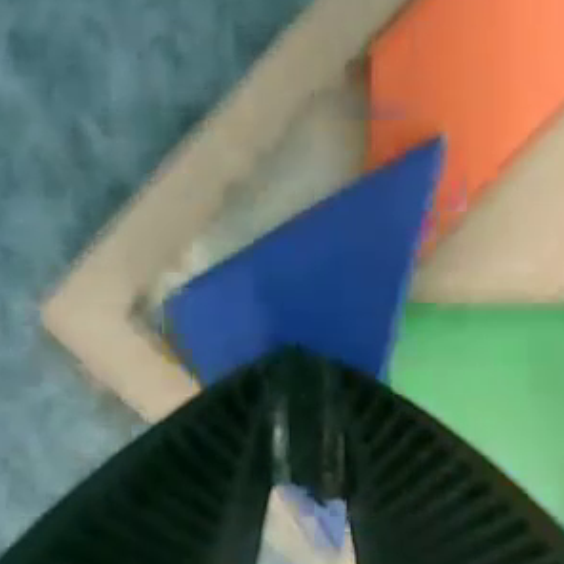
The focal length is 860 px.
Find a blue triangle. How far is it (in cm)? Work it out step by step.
Position in the image: (321, 282)
Edge pixels: (292, 217), (384, 375)
Span in pixels = √((384 − 292)² + (375 − 217)²) = 183 px
Real span ≈ 2.6 cm
Distance from the camera = focal length × real span ÷ span in pixels = 860 × 2.6 ÷ 183 = 12.2 cm
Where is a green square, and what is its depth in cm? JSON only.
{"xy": [517, 378], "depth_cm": 12.7}
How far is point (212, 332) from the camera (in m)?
0.124
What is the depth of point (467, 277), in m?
0.125
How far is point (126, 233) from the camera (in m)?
0.127
